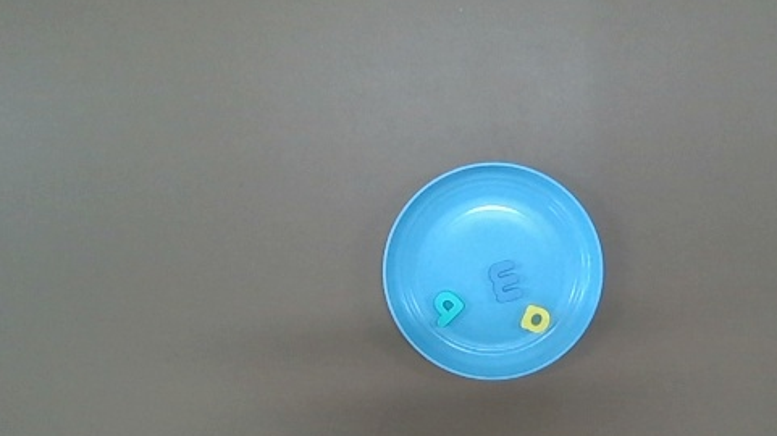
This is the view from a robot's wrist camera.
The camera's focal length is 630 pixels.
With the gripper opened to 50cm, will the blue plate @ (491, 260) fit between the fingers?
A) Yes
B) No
A) Yes
